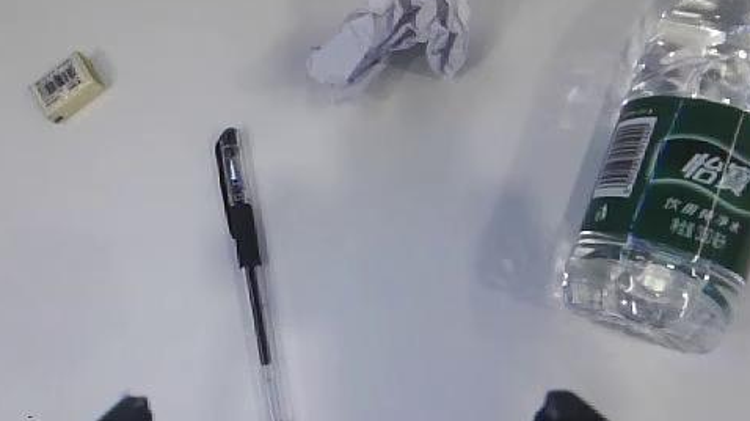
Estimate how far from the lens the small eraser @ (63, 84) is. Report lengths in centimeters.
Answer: Approx. 39.2 centimeters
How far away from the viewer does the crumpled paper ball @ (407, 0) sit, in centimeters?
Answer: Approx. 32.1 centimeters
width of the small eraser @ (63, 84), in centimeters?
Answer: Approx. 2.3 centimeters
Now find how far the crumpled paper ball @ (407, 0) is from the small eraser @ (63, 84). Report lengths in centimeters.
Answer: Approx. 18.4 centimeters
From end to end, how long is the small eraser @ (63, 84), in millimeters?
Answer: Approx. 33 millimeters
